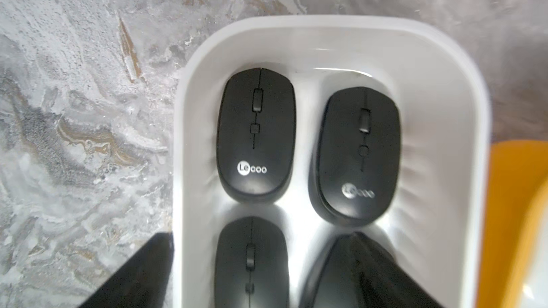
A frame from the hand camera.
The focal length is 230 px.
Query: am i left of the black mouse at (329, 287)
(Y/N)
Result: Y
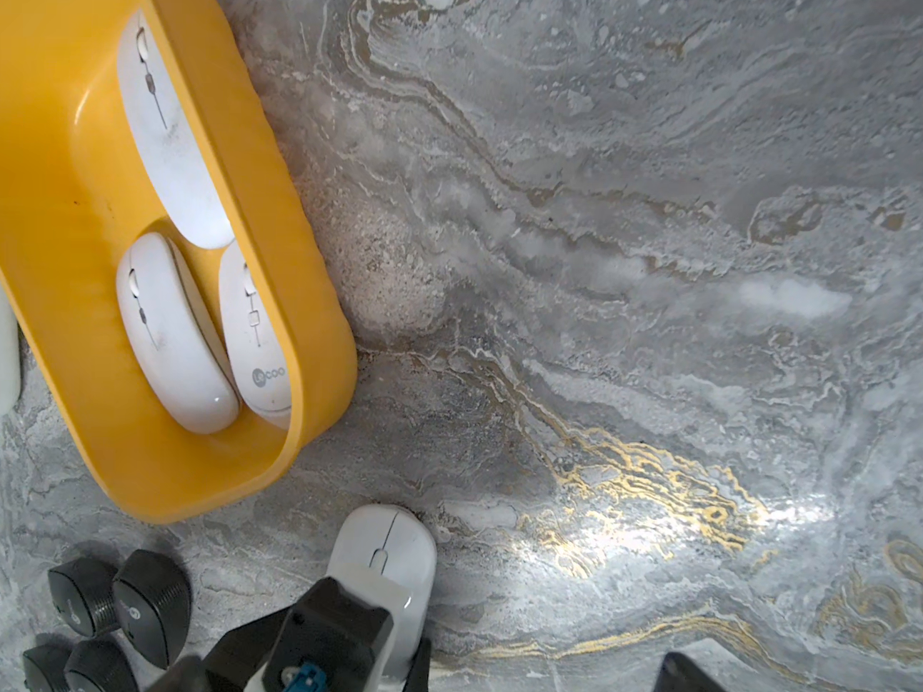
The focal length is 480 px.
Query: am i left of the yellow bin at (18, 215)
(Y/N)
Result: N
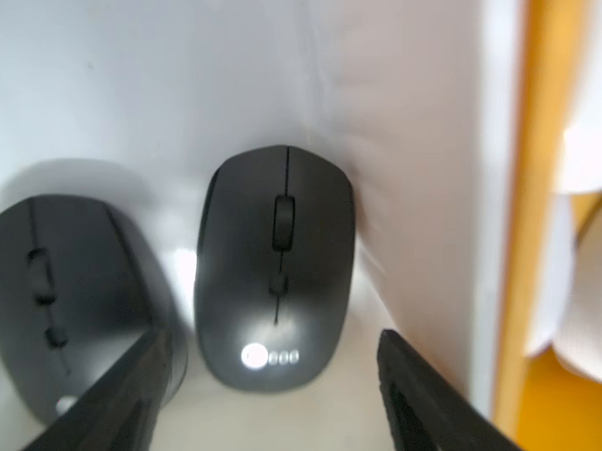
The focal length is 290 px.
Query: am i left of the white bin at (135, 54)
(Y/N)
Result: N
